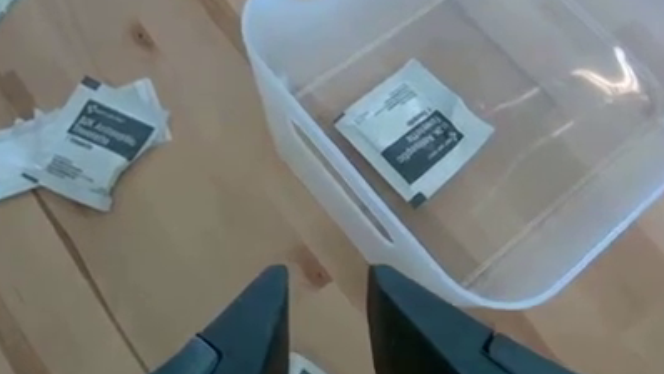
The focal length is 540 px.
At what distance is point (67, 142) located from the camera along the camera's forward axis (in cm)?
24.5

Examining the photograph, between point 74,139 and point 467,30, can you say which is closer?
point 74,139

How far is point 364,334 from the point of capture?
9.23 inches

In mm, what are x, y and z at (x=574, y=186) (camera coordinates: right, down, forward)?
(115, 0, 269)

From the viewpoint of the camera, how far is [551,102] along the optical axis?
28.4 centimetres

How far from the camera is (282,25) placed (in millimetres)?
214

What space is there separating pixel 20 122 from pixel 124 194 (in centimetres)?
6.3

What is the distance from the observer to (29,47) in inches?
10.33

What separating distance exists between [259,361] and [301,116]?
0.122 meters

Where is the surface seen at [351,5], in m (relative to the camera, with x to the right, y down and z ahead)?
(0.008, -0.080, 0.243)

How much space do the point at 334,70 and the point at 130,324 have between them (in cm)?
15.4

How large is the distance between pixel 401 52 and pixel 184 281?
0.513ft

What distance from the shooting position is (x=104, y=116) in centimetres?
25.2

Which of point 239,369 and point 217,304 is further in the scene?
point 217,304

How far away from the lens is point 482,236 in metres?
0.255

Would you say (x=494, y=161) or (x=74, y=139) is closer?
(x=74, y=139)

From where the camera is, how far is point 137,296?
22.8 centimetres

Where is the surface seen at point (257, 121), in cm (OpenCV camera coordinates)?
(-3.7, -3.2, 26.5)

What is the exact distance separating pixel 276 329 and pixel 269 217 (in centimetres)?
17.2

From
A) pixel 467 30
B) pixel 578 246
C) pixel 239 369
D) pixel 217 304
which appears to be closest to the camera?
pixel 239 369

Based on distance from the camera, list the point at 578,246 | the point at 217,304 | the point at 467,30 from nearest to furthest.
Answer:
1. the point at 217,304
2. the point at 578,246
3. the point at 467,30

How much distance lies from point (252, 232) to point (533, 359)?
7.27 inches

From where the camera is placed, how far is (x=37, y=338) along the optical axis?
0.714ft
